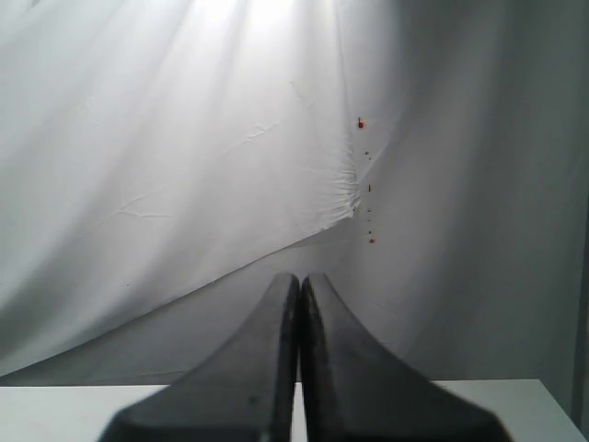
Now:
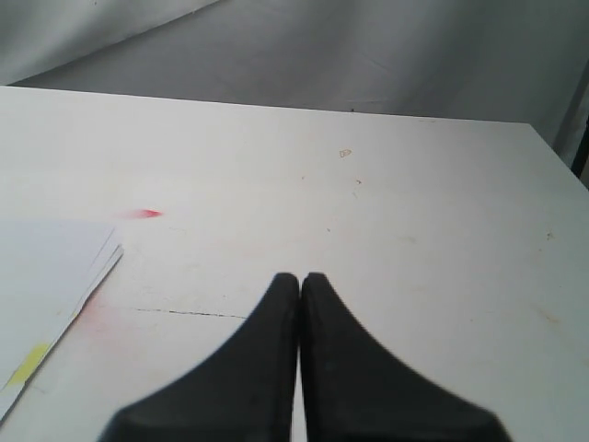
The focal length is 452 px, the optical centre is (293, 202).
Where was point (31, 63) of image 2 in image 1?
[64, 338]
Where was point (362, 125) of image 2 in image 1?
hidden
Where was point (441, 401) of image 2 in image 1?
on the gripper
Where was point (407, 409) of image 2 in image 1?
on the gripper
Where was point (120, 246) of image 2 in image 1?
out of view
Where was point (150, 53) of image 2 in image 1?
[173, 319]
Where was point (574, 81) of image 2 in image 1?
[573, 311]
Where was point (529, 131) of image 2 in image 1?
[537, 395]
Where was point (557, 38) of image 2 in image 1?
[544, 276]
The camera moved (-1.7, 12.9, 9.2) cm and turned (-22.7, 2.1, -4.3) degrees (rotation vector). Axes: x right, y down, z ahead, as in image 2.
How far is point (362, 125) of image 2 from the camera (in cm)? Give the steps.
In image 1: hidden, so can't triangulate
Depth by eye: about 64.4 cm
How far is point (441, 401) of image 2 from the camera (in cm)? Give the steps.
In image 1: it moves with the camera, so can't triangulate
Depth by eye: about 6.1 cm
